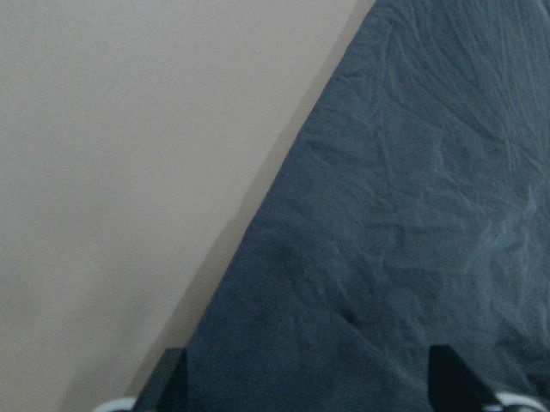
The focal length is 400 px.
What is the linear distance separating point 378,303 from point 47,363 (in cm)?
18.2

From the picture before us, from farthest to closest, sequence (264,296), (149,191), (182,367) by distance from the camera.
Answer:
(264,296)
(149,191)
(182,367)

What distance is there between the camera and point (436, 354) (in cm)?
14.1

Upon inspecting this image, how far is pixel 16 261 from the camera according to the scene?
0.155 m

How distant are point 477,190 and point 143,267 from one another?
10.79 inches

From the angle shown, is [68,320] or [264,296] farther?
[264,296]

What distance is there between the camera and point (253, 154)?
0.223 metres

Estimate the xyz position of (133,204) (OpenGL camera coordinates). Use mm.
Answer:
(-65, 2, -183)

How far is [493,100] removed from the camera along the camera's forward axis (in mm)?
370

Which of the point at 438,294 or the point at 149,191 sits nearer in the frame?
the point at 149,191

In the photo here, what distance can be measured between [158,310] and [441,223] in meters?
0.212

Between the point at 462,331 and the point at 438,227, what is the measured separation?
0.258 feet

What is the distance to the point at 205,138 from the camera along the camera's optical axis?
0.675 ft

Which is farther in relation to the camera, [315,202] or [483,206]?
[483,206]

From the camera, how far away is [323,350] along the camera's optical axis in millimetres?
230

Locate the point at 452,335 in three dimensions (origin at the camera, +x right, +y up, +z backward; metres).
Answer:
(0.127, -0.091, -0.286)

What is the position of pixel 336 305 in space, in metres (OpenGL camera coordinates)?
(0.036, -0.058, -0.238)

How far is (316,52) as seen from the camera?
10.22 inches

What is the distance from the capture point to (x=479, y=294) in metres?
0.307

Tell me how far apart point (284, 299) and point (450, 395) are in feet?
0.353

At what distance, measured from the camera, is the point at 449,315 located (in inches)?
11.28

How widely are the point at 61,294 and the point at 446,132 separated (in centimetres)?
29.2

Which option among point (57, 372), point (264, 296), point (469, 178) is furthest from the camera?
point (469, 178)
